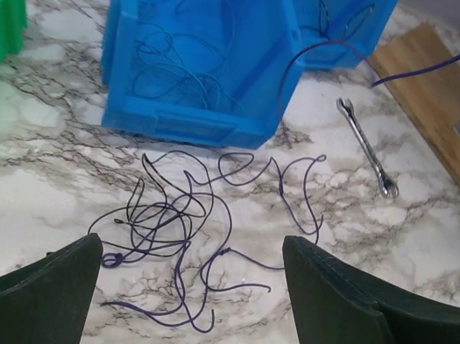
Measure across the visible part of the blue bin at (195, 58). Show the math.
Physical size ≈ 17.3 cm
Edges: (102, 68), (303, 68)
Size in the image = 303 - 102 = 201 px
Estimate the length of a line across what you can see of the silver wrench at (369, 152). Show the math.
Physical size ≈ 14.7 cm
Edges: (343, 101), (393, 198)
Size in the image = √((393 - 343)² + (198 - 101)²) = 109 px
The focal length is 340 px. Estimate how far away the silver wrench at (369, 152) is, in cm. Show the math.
Distance = focal length · physical size / size in the image = 340 · 14.7 / 109 = 45.9 cm
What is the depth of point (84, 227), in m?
0.279
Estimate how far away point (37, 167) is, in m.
0.278
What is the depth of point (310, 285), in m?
0.115
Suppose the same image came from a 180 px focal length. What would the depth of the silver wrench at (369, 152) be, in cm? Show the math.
Distance = focal length · physical size / size in the image = 180 · 14.7 / 109 = 24.3 cm
